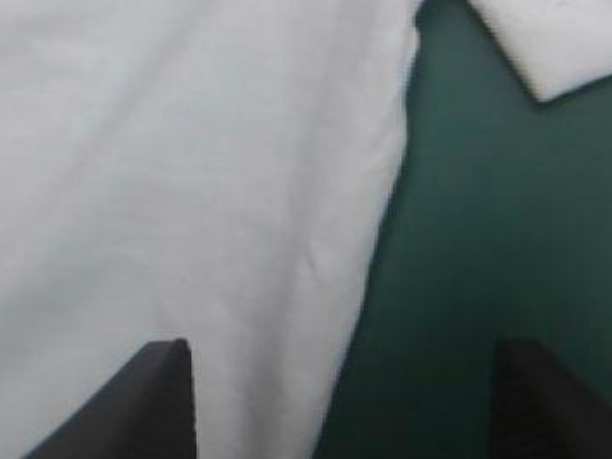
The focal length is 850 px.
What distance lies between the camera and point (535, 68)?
161mm

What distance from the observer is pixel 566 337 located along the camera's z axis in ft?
0.51

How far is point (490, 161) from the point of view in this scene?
0.16 metres

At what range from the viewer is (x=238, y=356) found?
157mm

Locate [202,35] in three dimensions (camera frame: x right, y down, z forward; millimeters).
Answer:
(-20, -38, 166)

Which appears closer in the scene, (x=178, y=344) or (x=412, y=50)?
(x=178, y=344)

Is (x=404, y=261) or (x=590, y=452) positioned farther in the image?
(x=404, y=261)

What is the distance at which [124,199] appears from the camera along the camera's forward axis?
0.17 metres

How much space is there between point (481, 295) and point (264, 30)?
66 mm

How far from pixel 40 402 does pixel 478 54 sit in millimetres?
107

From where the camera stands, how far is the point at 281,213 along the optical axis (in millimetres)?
159

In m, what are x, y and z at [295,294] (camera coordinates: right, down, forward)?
(-0.002, 0.012, 0.154)

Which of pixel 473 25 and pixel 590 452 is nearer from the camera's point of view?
pixel 590 452

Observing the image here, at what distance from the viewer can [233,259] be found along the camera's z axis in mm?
160

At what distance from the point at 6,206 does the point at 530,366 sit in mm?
107

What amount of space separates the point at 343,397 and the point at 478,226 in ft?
0.14

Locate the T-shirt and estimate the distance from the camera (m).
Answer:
(37, 62), 0.170 m

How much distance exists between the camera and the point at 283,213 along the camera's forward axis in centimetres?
15.9
